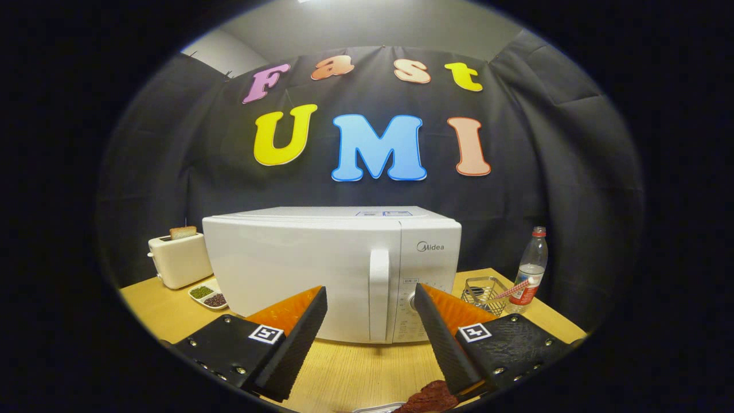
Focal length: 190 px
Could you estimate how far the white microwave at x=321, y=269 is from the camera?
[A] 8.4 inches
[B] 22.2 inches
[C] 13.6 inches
A
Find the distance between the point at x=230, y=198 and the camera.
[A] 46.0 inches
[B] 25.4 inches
B
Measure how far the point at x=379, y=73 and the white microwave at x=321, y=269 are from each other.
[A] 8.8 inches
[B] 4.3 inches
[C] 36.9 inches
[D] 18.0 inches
C
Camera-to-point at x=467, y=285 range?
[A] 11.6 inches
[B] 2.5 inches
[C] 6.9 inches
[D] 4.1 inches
A
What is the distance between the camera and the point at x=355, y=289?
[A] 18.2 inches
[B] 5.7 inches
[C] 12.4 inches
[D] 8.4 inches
D
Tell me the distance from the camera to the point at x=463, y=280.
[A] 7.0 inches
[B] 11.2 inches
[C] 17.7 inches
C
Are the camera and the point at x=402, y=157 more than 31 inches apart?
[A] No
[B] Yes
A
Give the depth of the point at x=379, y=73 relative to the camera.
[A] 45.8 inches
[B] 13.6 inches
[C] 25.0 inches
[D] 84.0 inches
C
